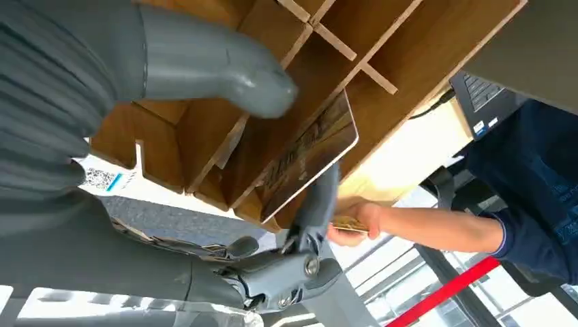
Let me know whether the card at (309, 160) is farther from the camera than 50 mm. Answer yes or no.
Yes.
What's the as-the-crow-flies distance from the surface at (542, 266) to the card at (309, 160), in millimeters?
588 mm.
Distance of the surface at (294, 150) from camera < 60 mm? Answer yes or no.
No.
